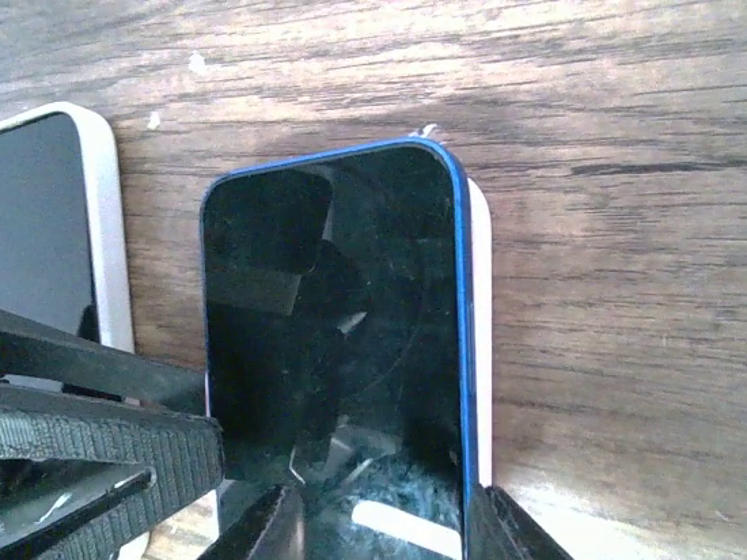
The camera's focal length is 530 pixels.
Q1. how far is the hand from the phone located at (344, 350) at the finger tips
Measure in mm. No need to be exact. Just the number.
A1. 38

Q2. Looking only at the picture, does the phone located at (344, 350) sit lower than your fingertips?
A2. no

